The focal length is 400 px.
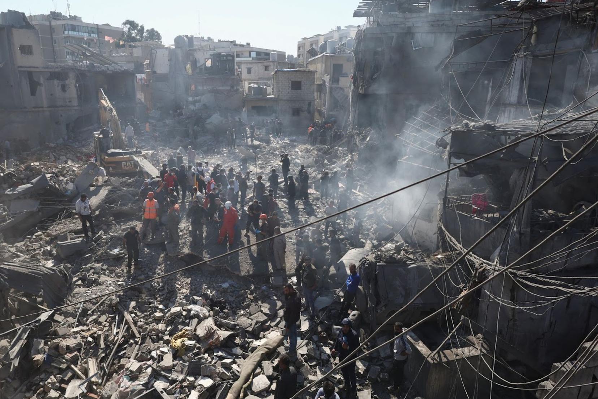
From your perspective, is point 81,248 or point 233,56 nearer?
point 81,248

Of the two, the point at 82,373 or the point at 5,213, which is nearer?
the point at 82,373

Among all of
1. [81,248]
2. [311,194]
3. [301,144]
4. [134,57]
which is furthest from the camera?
[134,57]

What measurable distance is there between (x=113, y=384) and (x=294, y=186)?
8.87m

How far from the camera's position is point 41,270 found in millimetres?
8606

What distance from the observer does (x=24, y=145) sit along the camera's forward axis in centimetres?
2500

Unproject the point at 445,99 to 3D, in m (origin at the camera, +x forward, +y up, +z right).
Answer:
(18.20, 4.66, 6.83)

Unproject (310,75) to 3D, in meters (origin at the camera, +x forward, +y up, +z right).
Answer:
(34.46, 10.74, 1.00)

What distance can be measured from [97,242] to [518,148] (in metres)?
11.7

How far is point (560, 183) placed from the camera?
8908 millimetres

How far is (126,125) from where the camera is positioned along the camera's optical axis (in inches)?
1232

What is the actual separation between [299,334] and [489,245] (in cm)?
470

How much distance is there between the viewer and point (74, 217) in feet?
46.0

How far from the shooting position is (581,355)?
11.5 ft

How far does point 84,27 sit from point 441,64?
46.8 meters

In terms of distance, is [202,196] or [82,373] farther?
[202,196]

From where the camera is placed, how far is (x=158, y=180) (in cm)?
1304

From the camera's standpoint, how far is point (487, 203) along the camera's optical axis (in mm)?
9425

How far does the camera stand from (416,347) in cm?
745

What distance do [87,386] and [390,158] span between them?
51.7ft

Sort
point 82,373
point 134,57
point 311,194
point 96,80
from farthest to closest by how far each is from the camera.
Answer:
point 134,57 → point 96,80 → point 311,194 → point 82,373

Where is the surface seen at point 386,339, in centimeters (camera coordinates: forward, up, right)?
(836, -295, 185)

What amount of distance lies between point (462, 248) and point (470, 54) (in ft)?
48.7
